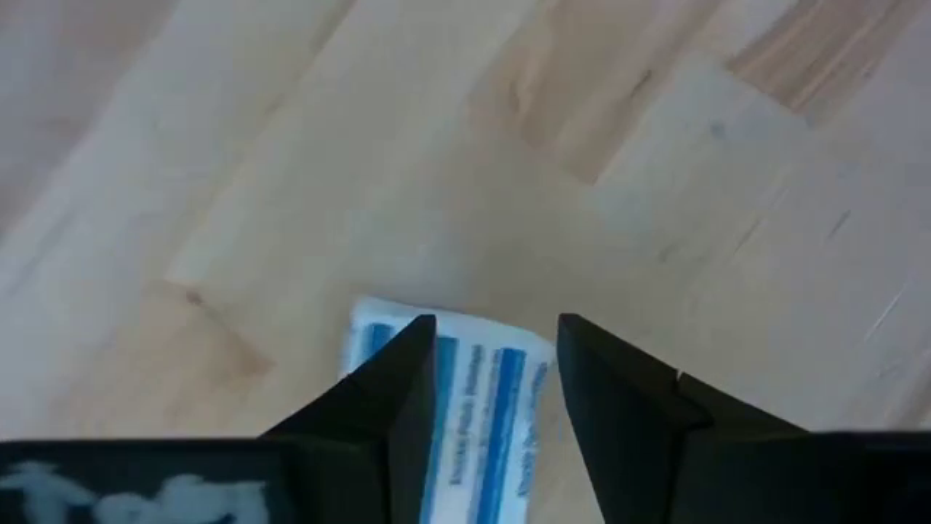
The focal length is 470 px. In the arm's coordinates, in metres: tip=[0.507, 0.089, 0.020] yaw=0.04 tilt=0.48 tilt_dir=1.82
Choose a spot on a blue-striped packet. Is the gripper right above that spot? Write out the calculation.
Blue-striped packet: at (496, 358)
Where the gripper would land: (508, 335)
Error right in the picture ≈ -0.003 m
Error up in the picture ≈ -0.007 m
Picture right, in the arm's axes = (cos(yaw), sin(yaw)) = (cos(0.04), sin(0.04)) = (0.999, 0.040)
Picture up, in the arm's axes = (-sin(yaw), cos(yaw)) = (-0.040, 0.999)
Move = error right · picture right + error up · picture up = -0.003 · (0.999, 0.040) + (-0.007) · (-0.040, 0.999) = (-0.003, -0.007) m
Target = tip + move = (0.507, 0.089) + (-0.003, -0.007) = (0.504, 0.082) m
Distance to move = √((-0.003)² + (-0.007)²) = 0.008 m
Lined up (within 0.02 m)? 0.008 < 0.02, so yes
